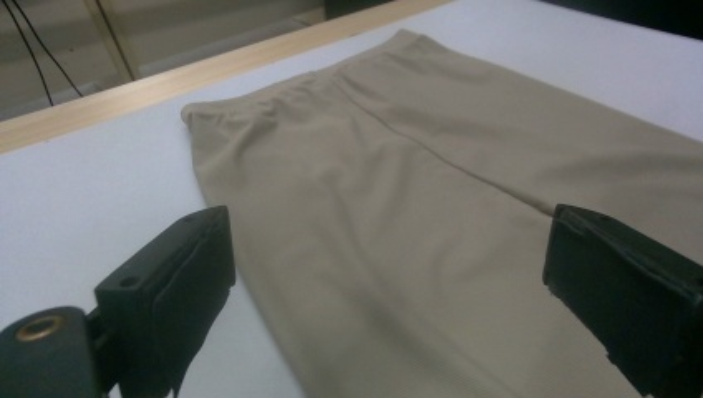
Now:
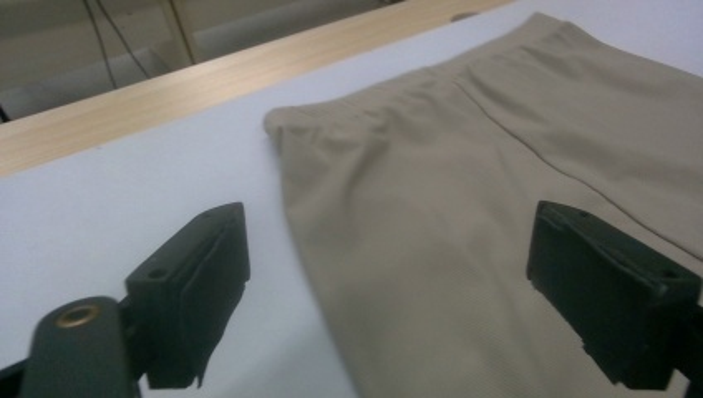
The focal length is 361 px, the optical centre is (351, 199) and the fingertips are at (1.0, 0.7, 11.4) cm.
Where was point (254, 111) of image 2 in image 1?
[176, 109]
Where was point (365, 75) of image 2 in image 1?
[264, 79]
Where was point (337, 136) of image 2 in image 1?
[235, 118]
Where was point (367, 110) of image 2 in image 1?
[260, 101]
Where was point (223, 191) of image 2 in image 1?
[148, 167]
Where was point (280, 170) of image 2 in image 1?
[191, 145]
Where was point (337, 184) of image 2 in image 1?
[233, 150]
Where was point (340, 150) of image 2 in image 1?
[237, 127]
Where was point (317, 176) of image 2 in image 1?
[219, 146]
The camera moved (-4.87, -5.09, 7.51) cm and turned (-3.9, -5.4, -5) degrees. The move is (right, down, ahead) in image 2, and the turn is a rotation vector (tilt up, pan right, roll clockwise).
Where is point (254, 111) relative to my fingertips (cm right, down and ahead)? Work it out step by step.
Match in image 1: (176, 109)
Lens distortion: small
Without the rotation = (176, 109) rotated by (3.9, 5.4, 5) degrees = (222, 73)
Parallax in y = 73 − 111 = -38 px
Pixels from centre = 73 − 199 = -126 px
Depth = (focal length × move down − pixels from centre × move ahead) / parallax = (361 × (-5.09) − (-126) × 7.51) / (-38) = (-1837.49 − (-946.26)) / (-38) = -891.23 / (-38) = 23.5 cm
Right of the camera = (x − centre x) × depth / focal length = (254 − 351) × 23.5 / 361 = -6.3 cm
Down from the camera = (y − centre y) × depth / focal length = (111 − 199) × 23.5 / 361 = -5.7 cm
From the fingertips = (right, down, depth) − fingertips = (-6.3, -5.7, 23.5) − (1.0, 0.7, 11.4) = (-7.3, -6.4, 12.1) cm
Between the fingers? no
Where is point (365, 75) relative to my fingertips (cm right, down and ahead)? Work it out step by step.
Match in image 1: (264, 79)
Lens distortion: small
Without the rotation = (264, 79) rotated by (3.9, 5.4, 5) degrees = (309, 48)
Parallax in x = 309 − 365 = -56 px
Pixels from centre = 309 − 351 = -42 px
Depth = (focal length × move right − pixels from centre × move ahead) / parallax = (361 × (-4.87) − (-42) × 7.51) / (-56) = (-1758.07 − (-315.42)) / (-56) = -1442.65 / (-56) = 25.8 cm
Right of the camera = (x − centre x) × depth / focal length = (365 − 351) × 25.8 / 361 = 1.0 cm
Down from the camera = (y − centre y) × depth / focal length = (75 − 199) × 25.8 / 361 = -8.9 cm
From the fingertips = (right, down, depth) − fingertips = (1.0, -8.9, 25.8) − (1.0, 0.7, 11.4) = (0.0, -9.6, 14.4) cm
Between the fingers? no
